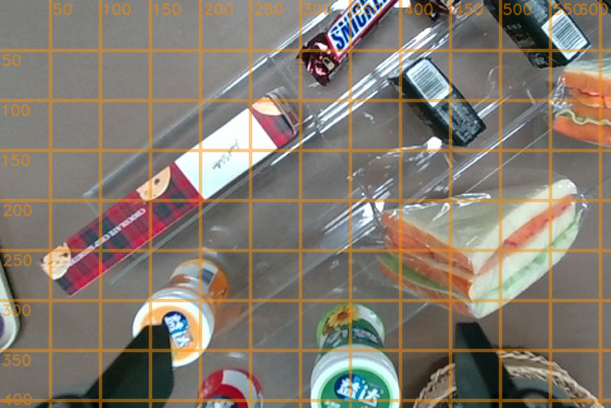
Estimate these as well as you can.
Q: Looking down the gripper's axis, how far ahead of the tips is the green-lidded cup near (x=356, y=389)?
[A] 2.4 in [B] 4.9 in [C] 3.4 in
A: B
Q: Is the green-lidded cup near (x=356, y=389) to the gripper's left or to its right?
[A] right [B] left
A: A
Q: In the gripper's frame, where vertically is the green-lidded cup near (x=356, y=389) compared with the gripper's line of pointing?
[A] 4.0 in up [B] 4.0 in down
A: B
